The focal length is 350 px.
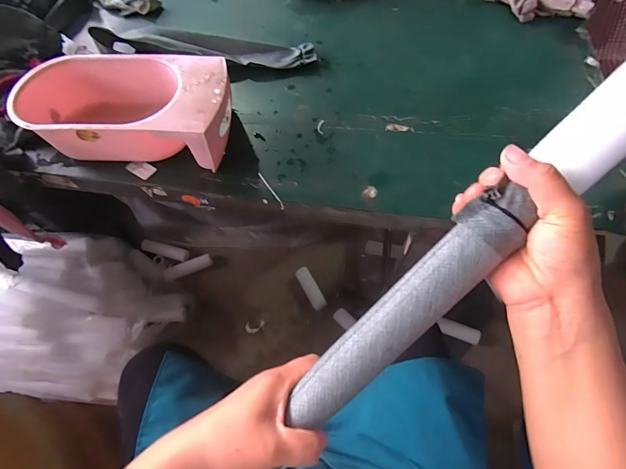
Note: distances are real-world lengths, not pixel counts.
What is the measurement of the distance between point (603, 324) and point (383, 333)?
13.9 centimetres

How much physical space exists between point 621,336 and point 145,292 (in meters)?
1.570

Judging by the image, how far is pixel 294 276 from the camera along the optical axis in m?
1.187

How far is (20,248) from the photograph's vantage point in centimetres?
110.0

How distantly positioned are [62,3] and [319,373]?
84.6cm

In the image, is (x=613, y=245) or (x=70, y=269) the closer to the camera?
(x=70, y=269)

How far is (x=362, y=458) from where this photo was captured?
0.428 metres

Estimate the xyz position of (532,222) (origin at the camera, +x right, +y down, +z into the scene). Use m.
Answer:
(0.151, -0.009, 0.246)

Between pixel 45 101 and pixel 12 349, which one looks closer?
pixel 45 101

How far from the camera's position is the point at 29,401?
2.016ft

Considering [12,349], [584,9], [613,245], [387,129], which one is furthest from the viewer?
[613,245]

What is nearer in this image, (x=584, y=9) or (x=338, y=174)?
(x=338, y=174)

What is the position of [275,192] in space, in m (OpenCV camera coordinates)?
(-0.055, -0.061, 0.500)

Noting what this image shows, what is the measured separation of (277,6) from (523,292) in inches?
27.76

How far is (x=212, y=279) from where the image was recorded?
3.896ft

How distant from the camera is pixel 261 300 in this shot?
1.152 m

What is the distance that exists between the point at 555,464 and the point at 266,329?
92.5cm

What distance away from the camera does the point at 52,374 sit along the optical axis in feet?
2.981

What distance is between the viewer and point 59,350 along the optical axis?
94.5 centimetres

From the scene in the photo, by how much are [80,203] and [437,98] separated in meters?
1.075

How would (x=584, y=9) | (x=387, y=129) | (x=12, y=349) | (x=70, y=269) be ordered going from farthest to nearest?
(x=70, y=269) → (x=12, y=349) → (x=584, y=9) → (x=387, y=129)

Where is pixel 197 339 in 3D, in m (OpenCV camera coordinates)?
(-0.368, 0.331, 1.107)

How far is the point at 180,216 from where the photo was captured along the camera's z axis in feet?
3.947
